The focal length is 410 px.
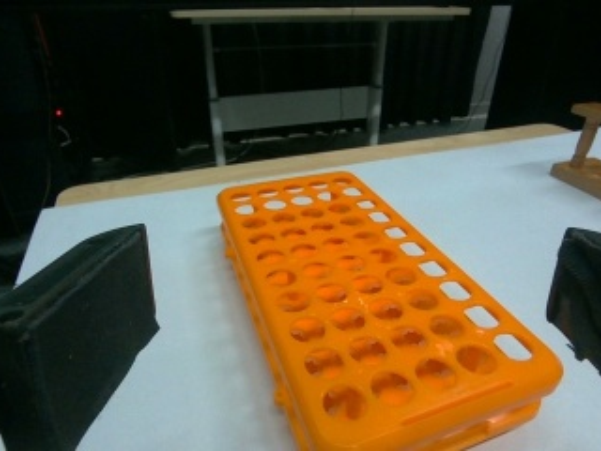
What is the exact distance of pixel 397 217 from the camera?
30.5 centimetres

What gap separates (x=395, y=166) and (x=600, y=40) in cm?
104.8

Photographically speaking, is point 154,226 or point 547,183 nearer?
point 154,226

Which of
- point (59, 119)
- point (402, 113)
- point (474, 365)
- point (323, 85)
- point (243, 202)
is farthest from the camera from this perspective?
point (402, 113)

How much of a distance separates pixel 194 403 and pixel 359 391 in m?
0.102

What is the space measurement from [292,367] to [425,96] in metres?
2.640

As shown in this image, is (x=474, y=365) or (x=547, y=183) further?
(x=547, y=183)

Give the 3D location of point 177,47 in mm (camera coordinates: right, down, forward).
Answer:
(-599, -866, 2001)

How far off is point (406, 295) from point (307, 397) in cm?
8.7

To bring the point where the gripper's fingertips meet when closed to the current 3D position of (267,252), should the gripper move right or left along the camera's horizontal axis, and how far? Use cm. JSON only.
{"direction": "left", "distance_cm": 3.4}

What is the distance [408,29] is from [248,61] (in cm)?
98.0

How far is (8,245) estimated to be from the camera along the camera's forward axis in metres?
1.302

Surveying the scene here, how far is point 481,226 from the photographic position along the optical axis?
38.5 cm

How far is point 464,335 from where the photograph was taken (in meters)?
0.201

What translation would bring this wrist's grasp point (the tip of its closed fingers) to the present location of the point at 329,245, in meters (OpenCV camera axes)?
(0.007, 0.006, 0.165)

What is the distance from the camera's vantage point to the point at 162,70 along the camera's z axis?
1.539 meters

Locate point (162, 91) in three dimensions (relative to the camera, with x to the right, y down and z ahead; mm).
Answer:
(-532, -519, 1587)

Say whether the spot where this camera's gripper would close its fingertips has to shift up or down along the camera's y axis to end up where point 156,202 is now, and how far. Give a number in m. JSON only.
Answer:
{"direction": "up", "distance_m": 0.032}

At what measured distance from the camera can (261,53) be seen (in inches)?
75.99

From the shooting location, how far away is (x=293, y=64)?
2.005 m

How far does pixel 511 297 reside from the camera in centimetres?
29.8

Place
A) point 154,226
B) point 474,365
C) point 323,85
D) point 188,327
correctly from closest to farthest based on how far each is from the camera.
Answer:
point 474,365, point 188,327, point 154,226, point 323,85

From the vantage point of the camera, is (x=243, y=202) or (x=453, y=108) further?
(x=453, y=108)

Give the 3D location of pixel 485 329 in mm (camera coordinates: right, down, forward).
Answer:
(95, 53, 205)

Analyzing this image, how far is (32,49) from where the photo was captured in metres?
1.197

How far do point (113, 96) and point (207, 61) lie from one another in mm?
441

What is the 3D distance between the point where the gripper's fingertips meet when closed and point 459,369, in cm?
10.9
